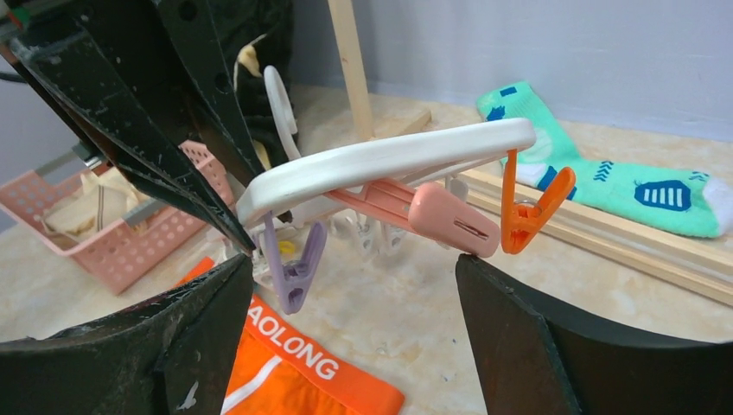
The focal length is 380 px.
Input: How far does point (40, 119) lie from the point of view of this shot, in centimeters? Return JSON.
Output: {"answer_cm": 62.1}
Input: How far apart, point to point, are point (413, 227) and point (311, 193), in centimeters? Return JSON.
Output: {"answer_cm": 3.6}
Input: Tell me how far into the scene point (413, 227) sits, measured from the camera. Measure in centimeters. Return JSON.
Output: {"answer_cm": 12.6}
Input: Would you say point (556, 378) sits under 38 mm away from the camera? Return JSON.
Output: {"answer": false}
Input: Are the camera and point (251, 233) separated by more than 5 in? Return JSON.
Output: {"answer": true}
